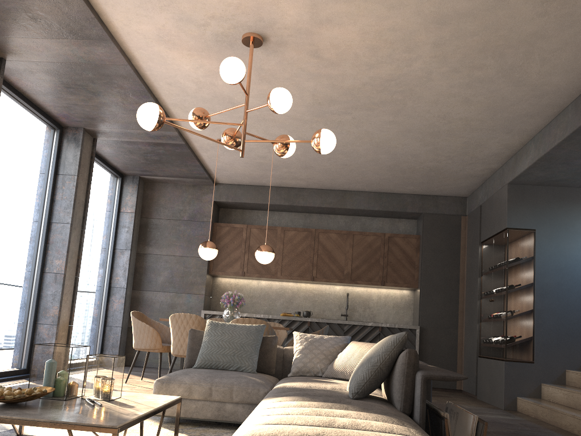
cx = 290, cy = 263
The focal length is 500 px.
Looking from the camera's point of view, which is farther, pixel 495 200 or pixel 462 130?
pixel 495 200

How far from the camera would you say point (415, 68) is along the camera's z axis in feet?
14.2

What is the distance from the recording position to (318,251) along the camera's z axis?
321 inches

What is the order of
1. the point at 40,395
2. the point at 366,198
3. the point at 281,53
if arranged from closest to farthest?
the point at 40,395 < the point at 281,53 < the point at 366,198

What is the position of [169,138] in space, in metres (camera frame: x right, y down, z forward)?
(-1.52, -1.57, 6.27)

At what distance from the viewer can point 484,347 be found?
6776 millimetres

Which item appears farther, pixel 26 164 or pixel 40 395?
pixel 26 164

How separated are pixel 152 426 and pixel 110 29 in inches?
123

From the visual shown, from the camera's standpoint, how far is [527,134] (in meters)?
5.50

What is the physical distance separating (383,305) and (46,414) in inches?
265

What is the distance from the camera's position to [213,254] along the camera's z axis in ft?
19.9

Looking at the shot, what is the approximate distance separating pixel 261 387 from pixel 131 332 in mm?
5043

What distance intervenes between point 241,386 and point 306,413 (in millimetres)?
1366

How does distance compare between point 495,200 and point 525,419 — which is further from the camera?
point 495,200

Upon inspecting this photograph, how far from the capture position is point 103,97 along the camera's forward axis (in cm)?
524

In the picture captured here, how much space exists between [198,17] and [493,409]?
520 cm

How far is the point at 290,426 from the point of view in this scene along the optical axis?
78.2 inches

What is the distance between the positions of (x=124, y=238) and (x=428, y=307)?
488 centimetres

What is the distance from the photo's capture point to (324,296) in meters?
8.41

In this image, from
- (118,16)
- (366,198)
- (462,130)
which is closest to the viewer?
(118,16)

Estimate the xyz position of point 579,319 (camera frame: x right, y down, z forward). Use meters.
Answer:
(3.45, 0.67, 6.00)

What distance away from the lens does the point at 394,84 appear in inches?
182

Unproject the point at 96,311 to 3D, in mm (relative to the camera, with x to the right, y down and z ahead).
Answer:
(-2895, 715, 7465)
